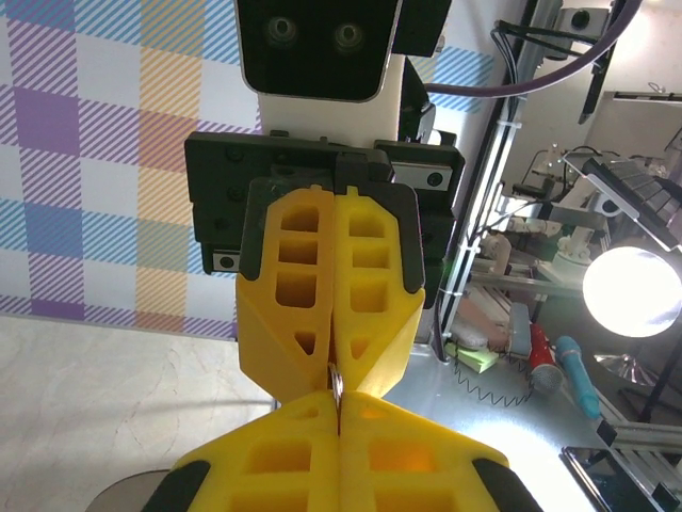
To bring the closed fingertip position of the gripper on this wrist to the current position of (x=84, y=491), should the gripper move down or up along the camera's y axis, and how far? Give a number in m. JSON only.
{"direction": "down", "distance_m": 0.202}

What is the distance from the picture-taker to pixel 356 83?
4.98 inches

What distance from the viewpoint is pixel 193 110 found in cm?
64.2

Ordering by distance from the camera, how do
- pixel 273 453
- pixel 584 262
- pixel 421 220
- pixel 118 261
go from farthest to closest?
pixel 584 262
pixel 118 261
pixel 421 220
pixel 273 453

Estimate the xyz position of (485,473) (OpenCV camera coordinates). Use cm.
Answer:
(2.2, 3.1, 6.0)

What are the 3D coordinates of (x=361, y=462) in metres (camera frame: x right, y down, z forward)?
(0.004, 0.031, 0.064)

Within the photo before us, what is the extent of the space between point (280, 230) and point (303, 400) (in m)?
0.050

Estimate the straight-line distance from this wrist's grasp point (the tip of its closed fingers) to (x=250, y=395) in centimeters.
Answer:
54.1

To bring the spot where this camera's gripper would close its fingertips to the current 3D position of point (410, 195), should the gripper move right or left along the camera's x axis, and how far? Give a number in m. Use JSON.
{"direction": "right", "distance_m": 0.023}

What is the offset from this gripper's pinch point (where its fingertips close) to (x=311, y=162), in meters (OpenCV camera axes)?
(-0.009, -0.068, 0.051)

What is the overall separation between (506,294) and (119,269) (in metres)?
0.997

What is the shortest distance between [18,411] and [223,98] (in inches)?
19.49

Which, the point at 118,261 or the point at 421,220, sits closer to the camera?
the point at 421,220

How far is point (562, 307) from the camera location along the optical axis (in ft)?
4.019

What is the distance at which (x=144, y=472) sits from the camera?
454 millimetres

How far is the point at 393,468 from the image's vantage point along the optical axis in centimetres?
7.3

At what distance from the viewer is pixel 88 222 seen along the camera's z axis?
2.269 feet

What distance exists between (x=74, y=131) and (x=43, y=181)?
10.0 cm

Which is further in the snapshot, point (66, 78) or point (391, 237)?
point (66, 78)

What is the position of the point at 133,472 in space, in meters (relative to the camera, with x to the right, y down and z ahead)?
(-0.219, 0.233, 0.451)

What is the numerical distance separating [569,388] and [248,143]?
2.665 ft

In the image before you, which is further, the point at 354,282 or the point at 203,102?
the point at 203,102

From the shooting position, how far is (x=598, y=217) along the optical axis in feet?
2.405

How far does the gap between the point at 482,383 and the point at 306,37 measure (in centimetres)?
71.9

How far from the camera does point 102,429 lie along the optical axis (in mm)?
493

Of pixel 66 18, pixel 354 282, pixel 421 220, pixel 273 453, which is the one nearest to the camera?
pixel 273 453

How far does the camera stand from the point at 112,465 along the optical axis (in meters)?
0.453
